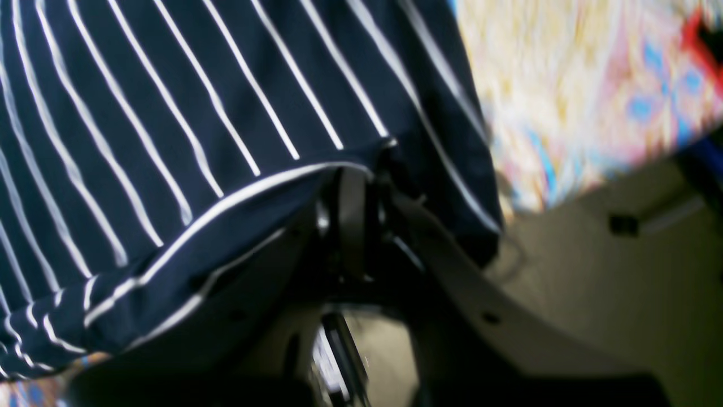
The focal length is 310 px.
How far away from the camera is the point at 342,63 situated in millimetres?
178

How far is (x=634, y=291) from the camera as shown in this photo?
2.856 feet

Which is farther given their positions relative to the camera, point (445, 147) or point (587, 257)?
point (587, 257)

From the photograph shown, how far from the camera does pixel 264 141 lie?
7.26 inches

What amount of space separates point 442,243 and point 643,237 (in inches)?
43.71

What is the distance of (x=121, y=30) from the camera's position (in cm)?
18.9

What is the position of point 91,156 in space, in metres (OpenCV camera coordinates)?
(-0.172, -0.030, 0.195)

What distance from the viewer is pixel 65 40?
0.196 meters

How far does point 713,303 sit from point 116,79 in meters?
1.376

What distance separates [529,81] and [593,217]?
893 mm

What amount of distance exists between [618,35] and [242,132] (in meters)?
0.235

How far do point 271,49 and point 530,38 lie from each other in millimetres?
156

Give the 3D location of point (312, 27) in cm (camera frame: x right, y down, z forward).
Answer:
(-2.9, -10.1, 17.8)

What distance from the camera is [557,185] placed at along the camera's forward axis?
19.1 cm

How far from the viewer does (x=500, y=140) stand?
19.1cm

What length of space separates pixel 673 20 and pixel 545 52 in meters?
0.077

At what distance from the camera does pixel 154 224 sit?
19.3 cm

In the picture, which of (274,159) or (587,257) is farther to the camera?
(587,257)

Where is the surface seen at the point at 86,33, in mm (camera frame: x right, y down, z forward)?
(-175, -108, 193)

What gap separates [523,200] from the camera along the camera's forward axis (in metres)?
0.191
